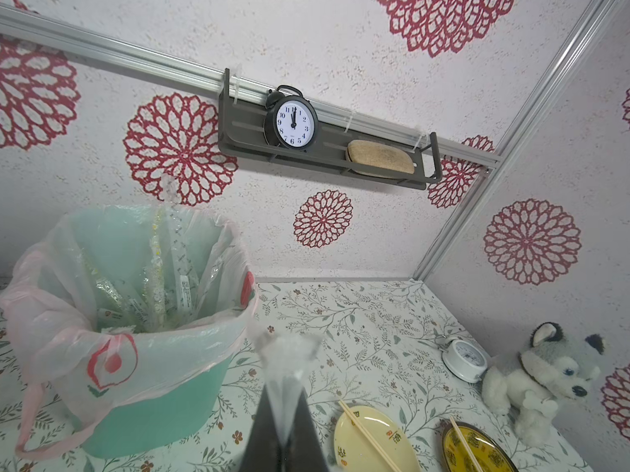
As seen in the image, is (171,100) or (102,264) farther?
(171,100)

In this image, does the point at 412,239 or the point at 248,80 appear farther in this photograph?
the point at 412,239

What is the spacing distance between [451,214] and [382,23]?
1.974ft

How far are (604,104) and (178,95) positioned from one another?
36.38 inches

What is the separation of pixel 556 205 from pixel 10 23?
111.5cm

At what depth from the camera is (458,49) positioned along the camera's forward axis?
623mm

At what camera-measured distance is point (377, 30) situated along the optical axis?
533 millimetres

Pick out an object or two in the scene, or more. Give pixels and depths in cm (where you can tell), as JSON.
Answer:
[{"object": "crinkly clear plastic sleeve", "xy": [288, 356]}, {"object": "lined teal bin", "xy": [168, 413], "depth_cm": 32.1}]

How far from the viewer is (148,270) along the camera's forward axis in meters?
0.382

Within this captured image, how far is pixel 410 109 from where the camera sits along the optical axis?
0.659 meters

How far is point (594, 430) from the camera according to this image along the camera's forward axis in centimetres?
67.5

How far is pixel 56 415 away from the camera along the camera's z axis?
359 mm

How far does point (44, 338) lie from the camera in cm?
19.8

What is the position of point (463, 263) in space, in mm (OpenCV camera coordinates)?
(486, 87, 977)

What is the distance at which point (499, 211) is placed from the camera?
0.887 metres

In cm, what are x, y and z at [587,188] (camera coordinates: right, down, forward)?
(63.2, -10.4, 71.6)

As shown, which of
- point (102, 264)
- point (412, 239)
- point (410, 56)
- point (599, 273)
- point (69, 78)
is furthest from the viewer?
point (412, 239)

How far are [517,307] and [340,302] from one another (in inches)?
19.46
